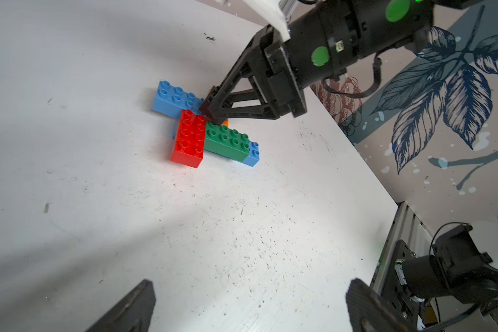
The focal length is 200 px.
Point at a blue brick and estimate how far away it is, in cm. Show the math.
Position in the image: (172, 99)
Opposite edges: (172, 117), (183, 90)
Apparent span = sqrt((183 - 172)^2 + (117 - 90)^2) = 29 px
Real span: about 3.5 cm
Depth = focal length * real span / apparent span = 200 * 3.5 / 29 = 24.1 cm
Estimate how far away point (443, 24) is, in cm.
46.7
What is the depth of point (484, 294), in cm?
29.0
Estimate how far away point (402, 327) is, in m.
0.065
